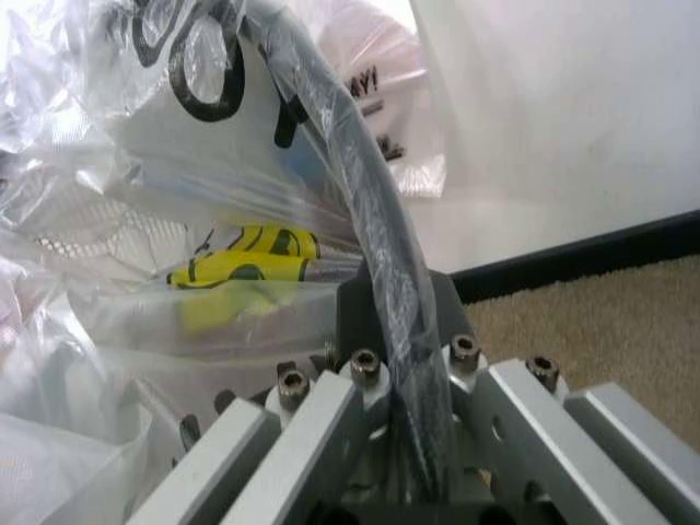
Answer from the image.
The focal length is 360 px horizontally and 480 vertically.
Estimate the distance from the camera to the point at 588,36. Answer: 35.6cm
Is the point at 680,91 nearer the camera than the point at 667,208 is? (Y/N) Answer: Y
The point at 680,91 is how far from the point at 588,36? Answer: 11.1cm
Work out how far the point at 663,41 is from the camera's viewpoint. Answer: 34.9cm
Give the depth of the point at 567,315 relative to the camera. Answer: 47.7cm
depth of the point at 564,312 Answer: 48.1cm
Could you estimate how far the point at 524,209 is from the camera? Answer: 46.4cm
